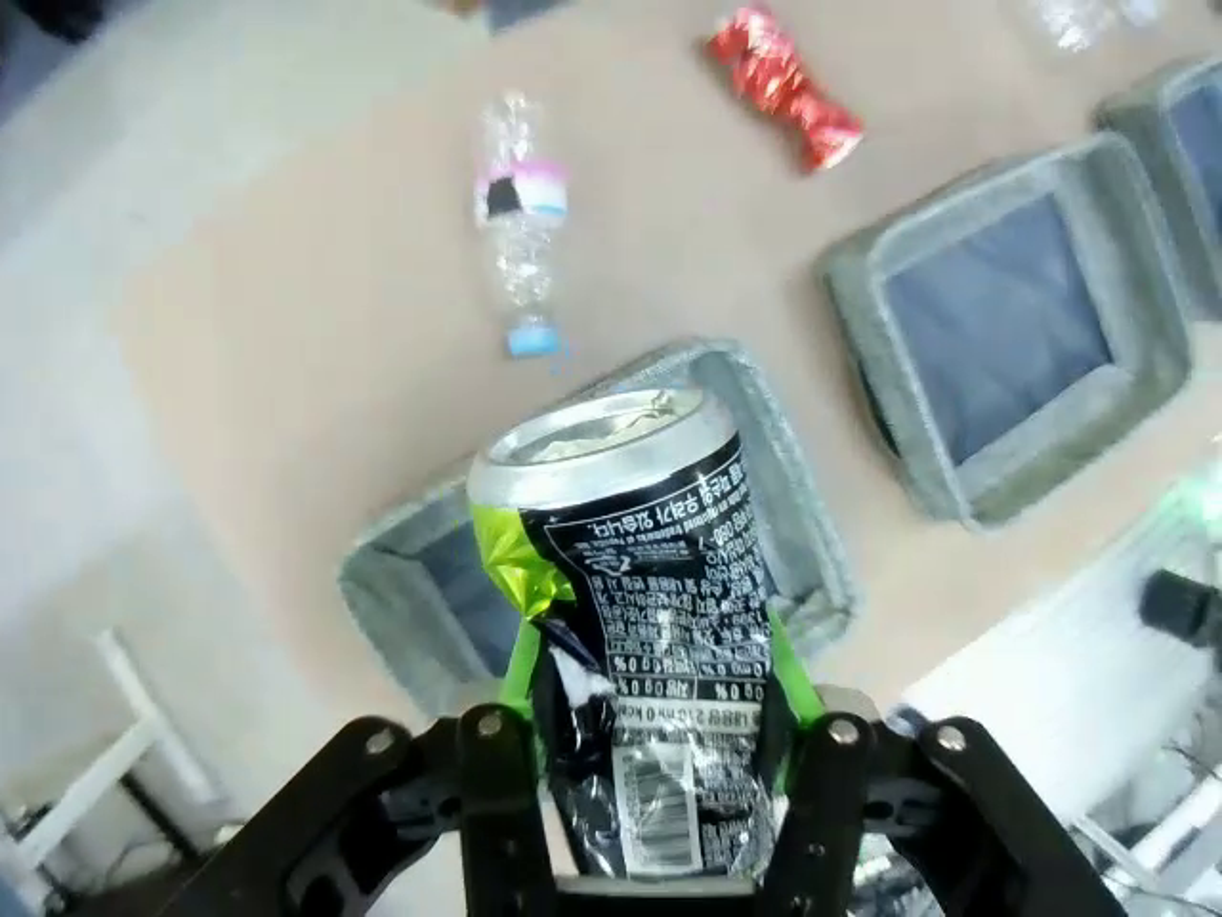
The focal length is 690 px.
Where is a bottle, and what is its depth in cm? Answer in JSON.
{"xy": [520, 186], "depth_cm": 39.4}
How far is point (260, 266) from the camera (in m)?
0.433
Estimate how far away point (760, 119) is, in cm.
45.2
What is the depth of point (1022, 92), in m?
0.466
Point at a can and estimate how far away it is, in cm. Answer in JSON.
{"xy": [613, 516], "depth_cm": 11.3}
